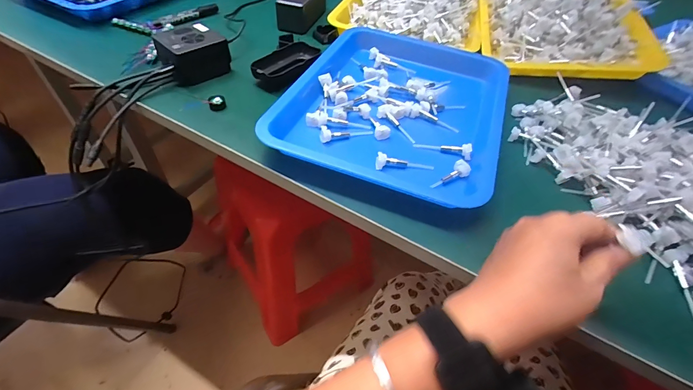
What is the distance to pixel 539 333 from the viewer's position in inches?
8.18

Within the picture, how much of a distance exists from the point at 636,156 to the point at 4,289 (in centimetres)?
88.4

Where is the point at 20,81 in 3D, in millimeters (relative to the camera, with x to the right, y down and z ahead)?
(-1167, -407, 1227)

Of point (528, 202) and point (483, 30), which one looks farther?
point (483, 30)

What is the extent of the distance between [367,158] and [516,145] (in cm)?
19.9

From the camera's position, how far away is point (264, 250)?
0.696 m

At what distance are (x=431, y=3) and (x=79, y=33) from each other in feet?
2.047

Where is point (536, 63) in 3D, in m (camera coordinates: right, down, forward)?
(0.298, -0.207, 0.537)

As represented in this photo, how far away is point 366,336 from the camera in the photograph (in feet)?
1.644

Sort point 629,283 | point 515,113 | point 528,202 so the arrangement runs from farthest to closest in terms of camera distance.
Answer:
1. point 515,113
2. point 528,202
3. point 629,283

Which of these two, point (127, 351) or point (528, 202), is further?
point (127, 351)

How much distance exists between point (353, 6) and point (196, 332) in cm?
91.2

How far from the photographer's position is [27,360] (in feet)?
3.153

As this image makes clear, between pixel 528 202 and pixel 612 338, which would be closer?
pixel 612 338

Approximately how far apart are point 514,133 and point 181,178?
949 mm

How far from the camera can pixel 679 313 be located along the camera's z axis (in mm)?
299

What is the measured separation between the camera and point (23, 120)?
49.67 inches

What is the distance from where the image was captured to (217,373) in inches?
37.16

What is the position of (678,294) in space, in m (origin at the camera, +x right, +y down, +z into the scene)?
(0.300, 0.090, 0.309)

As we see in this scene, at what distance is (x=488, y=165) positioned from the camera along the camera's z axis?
37.7 cm

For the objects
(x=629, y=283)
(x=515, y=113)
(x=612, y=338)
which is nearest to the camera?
(x=612, y=338)

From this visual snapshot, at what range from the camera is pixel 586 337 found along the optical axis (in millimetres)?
286

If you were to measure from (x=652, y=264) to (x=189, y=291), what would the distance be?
100.3 cm
